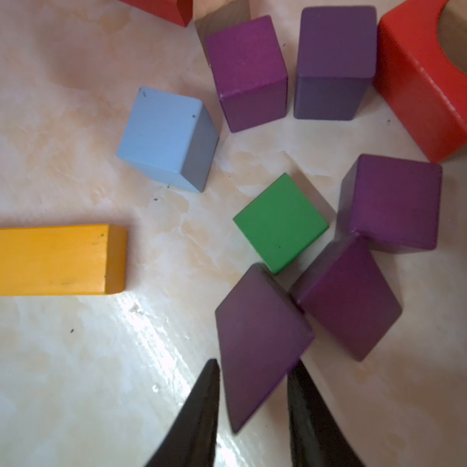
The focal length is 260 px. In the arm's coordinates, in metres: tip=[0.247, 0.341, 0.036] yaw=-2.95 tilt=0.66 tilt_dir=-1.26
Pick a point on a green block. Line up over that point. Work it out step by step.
Green block: pixel (280, 222)
Spot straight below the gripper: (252, 373)
Offset right in the image ≈ 0.011 m
Offset up in the image ≈ 0.053 m
Image right, in the arm's axes = (cos(yaw), sin(yaw)) = (cos(-2.95), sin(-2.95)) = (-0.982, -0.190)
Image up, in the arm's axes = (-sin(yaw), cos(yaw)) = (0.190, -0.982)
Move = offset right * image right + offset up * image up = 0.011 * (-0.982, -0.190) + 0.053 * (0.190, -0.982) = (-0.001, -0.054) m
Target = tip + move = (0.247, 0.341) + (-0.001, -0.054) = (0.246, 0.287) m
Distance to move = sqrt((-0.001)^2 + (-0.054)^2) = 0.054 m
Lined up to begin with (within 0.02 m)? 0.054 >= 0.02, so no
